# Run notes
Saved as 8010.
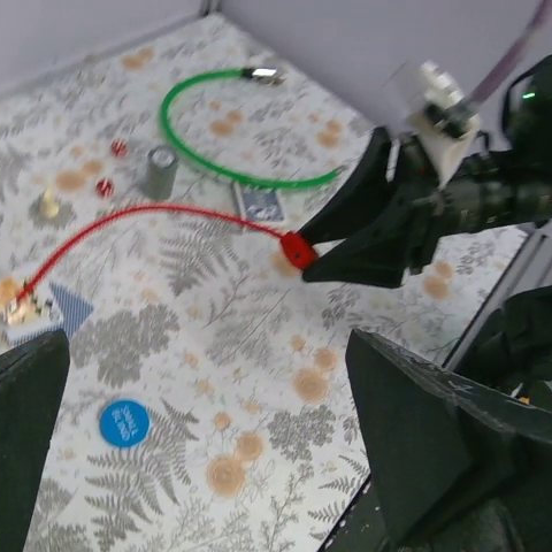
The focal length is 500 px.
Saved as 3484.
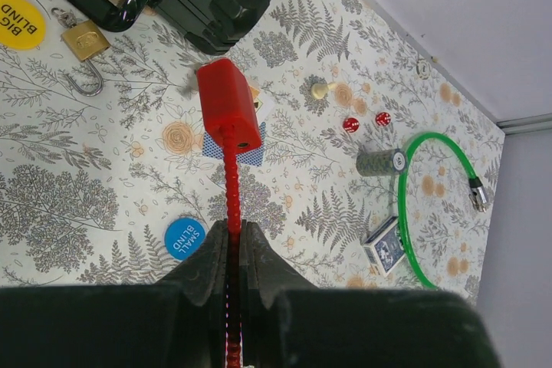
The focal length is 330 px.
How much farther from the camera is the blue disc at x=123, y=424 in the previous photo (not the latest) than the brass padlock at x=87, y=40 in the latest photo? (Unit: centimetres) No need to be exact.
17
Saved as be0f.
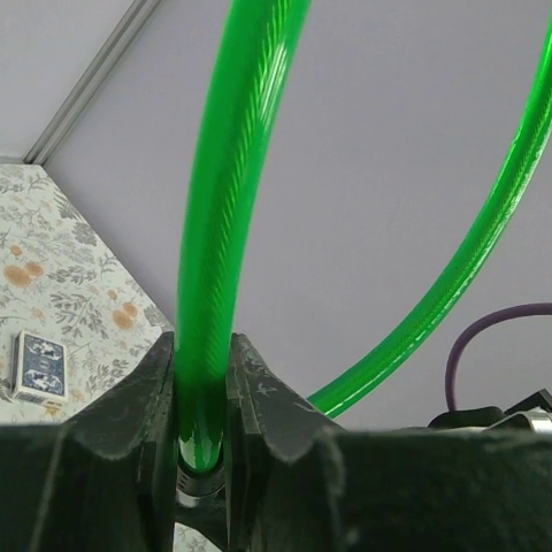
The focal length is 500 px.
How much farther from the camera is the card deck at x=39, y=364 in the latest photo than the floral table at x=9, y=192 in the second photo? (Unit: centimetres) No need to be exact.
29
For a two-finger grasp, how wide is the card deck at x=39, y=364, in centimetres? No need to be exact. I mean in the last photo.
6
